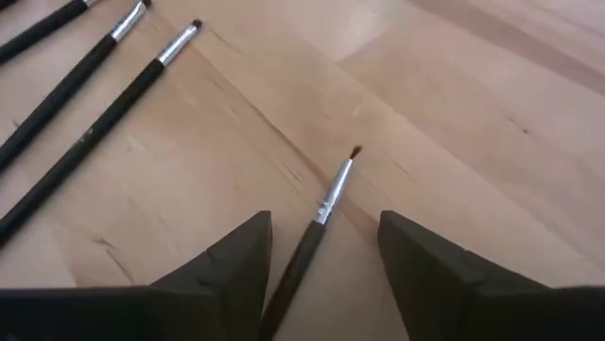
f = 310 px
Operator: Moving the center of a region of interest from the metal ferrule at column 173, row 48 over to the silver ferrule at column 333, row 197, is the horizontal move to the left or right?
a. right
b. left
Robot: a
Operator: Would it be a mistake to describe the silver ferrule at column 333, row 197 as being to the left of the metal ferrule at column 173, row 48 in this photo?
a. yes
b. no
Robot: a
